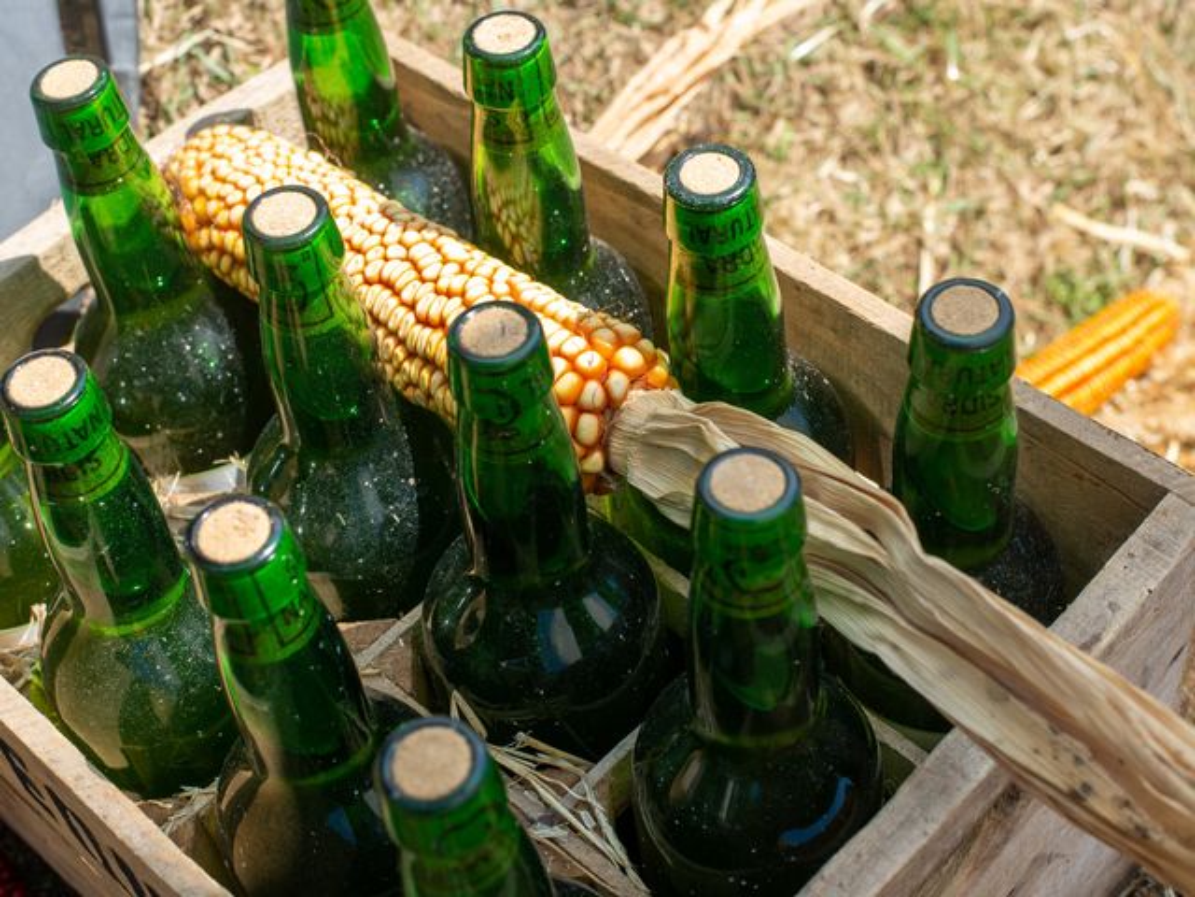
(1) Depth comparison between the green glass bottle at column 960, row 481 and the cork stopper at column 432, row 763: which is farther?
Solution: The green glass bottle
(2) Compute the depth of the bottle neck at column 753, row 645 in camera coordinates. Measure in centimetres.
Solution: About 67.2 centimetres
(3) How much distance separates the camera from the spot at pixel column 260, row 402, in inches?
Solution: About 36.8 inches
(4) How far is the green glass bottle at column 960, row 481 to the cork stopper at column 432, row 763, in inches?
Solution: About 8.6 inches
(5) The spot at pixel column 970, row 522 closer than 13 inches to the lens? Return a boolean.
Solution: False
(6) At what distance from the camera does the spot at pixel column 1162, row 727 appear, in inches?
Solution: About 27.3 inches
